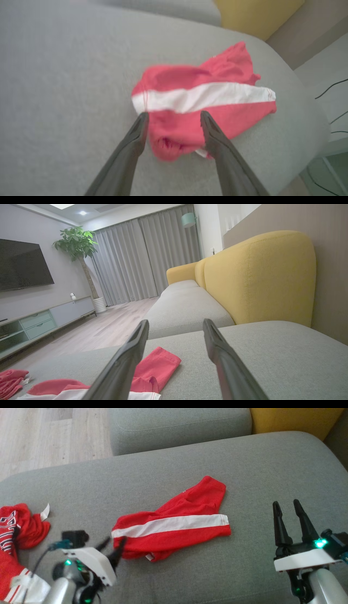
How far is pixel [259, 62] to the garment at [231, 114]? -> Looks like 32.7 cm.
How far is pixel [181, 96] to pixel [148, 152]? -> Looks like 7.9 cm.
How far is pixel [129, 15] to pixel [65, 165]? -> Looks like 29.9 cm.
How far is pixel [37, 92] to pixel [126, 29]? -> Looks like 18.0 cm.
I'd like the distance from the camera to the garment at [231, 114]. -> That's 19.1 cm.
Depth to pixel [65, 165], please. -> It's about 12.6 cm away.
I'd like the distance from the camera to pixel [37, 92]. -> Depth: 14.3 cm.
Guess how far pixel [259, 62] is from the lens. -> Close to 41.4 cm.
